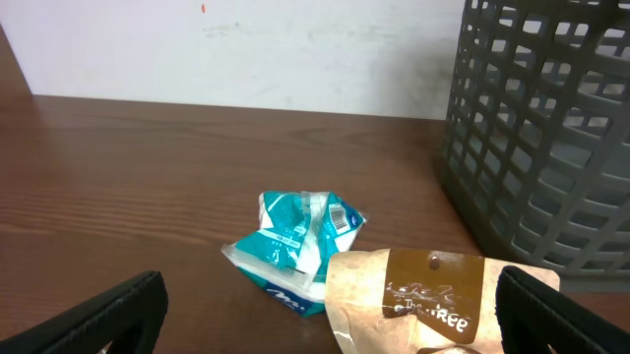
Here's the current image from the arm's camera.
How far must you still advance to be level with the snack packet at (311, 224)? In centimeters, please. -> 15.5 cm
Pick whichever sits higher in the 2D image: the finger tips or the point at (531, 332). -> the finger tips
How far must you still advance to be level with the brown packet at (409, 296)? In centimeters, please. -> 9.7 cm
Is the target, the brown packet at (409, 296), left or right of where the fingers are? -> right
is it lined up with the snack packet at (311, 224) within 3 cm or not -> no
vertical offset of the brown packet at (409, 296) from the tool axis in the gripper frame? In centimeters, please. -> down by 10.4 cm
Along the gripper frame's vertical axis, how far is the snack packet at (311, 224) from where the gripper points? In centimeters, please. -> down by 8.2 cm
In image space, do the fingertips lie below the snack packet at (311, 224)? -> yes
